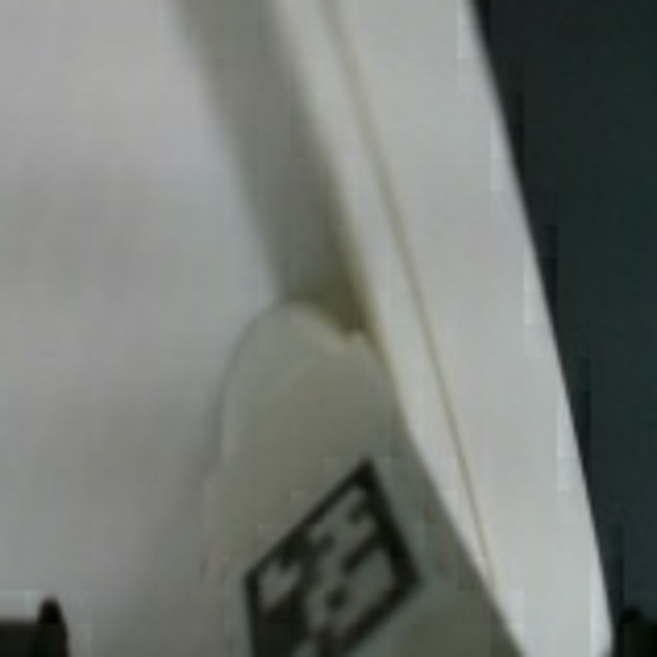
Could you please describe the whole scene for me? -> This is a blurry close-up of pale, whitish surfaces, with a long slanted edge and a thin line running down beside it. A pale piece with a rounded end carries a black-and-white patterned marker near the bottom. The area along the right side is very dark, and small dark shapes show at both bottom corners.
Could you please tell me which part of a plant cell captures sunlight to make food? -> The chloroplast.
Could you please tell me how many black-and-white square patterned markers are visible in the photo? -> Just one.
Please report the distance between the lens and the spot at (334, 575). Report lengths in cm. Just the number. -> 7.6
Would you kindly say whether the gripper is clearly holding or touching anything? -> The view is too blurry to be sure, and nothing is clearly held between the dark tips at the bottom corners.
